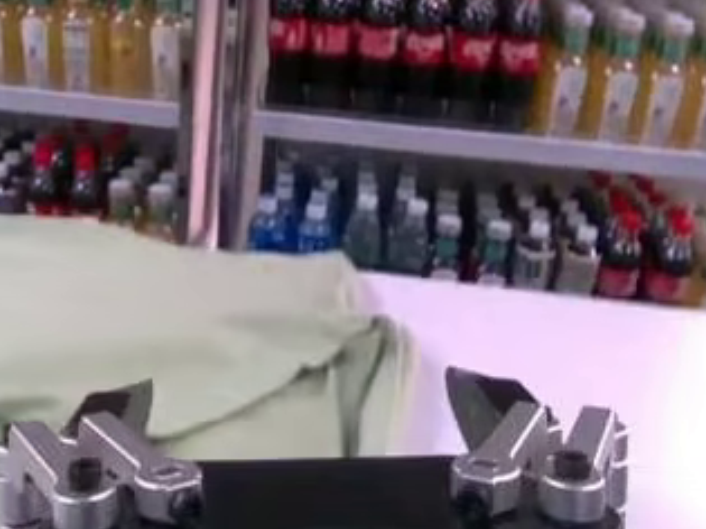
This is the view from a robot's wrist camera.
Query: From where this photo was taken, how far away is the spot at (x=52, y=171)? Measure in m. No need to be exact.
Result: Approximately 1.22 metres.
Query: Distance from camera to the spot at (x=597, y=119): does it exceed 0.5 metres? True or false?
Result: True.
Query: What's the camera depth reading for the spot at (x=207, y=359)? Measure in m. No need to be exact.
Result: Approximately 0.36 metres.
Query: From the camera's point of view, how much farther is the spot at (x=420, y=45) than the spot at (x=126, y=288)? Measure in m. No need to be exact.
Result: Approximately 0.70 metres.
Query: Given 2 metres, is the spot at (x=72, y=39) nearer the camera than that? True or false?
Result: True.
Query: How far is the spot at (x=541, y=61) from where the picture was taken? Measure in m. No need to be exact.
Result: Approximately 1.15 metres.
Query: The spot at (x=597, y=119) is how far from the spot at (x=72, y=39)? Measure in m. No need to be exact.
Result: Approximately 0.82 metres.
